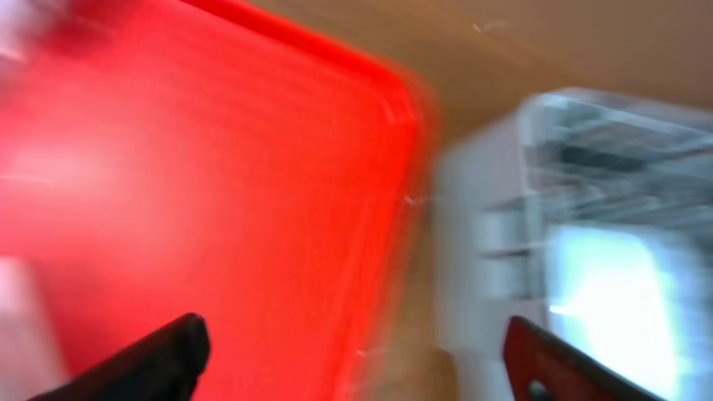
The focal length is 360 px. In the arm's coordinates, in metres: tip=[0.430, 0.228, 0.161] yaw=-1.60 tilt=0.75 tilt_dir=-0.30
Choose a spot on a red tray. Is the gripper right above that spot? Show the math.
Red tray: at (212, 138)
Spot straight below the gripper: (296, 315)
Gap right in the picture ~ -0.068 m
Gap up in the picture ~ 0.124 m
Picture right, in the arm's axes = (cos(yaw), sin(yaw)) = (cos(-1.60), sin(-1.60)) = (-0.029, -1.000)
Picture up, in the arm's axes = (-sin(yaw), cos(yaw)) = (1.000, -0.029)
Move = gap right * picture right + gap up * picture up = -0.068 * (-0.029, -1.000) + 0.124 * (1.000, -0.029) = (0.126, 0.064) m
New position = tip + move = (0.430, 0.228) + (0.126, 0.064) = (0.556, 0.292) m
Distance to move = sqrt(0.126**2 + 0.064**2) = 0.141 m
Lined up (within 0.02 m)? 0.141 >= 0.02, so no
